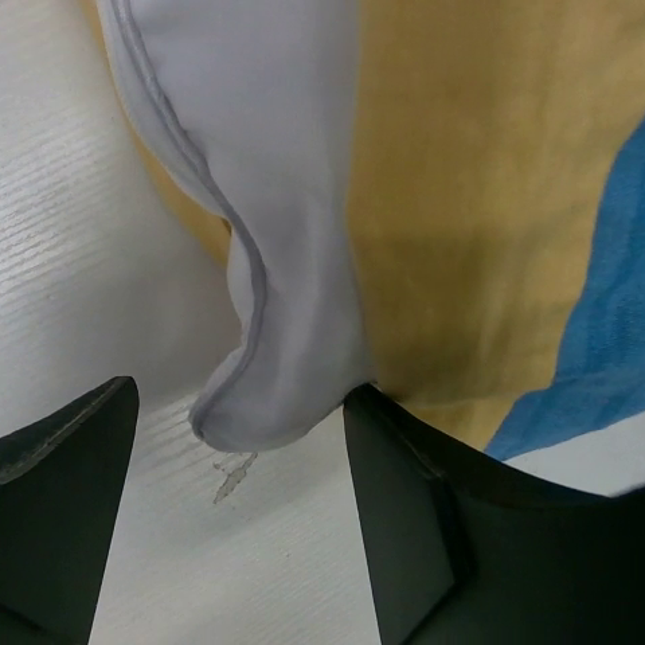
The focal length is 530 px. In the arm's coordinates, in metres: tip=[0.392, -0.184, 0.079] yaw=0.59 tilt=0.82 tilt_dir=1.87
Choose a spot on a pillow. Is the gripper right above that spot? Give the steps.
Pillow: pixel (278, 269)
Going straight down, the gripper lands at: (239, 390)
Error right in the image ≈ -0.006 m, ignoring height (the point only appears right of the landing spot because of the viewpoint)
Error up in the image ≈ 0.034 m
Image right, in the arm's axes = (cos(yaw), sin(yaw)) = (cos(0.59), sin(0.59)) = (0.831, 0.556)
Image up, in the arm's axes = (-sin(yaw), cos(yaw)) = (-0.556, 0.831)
Move = error right * image right + error up * image up = -0.006 * (0.831, 0.556) + 0.034 * (-0.556, 0.831) = (-0.024, 0.025) m
Target = tip + move = (0.392, -0.184) + (-0.024, 0.025) = (0.368, -0.159) m
Length of the move = sqrt((-0.024)^2 + 0.025^2) = 0.035 m
Lined up (within 0.02 m)? 0.035 >= 0.02, so no
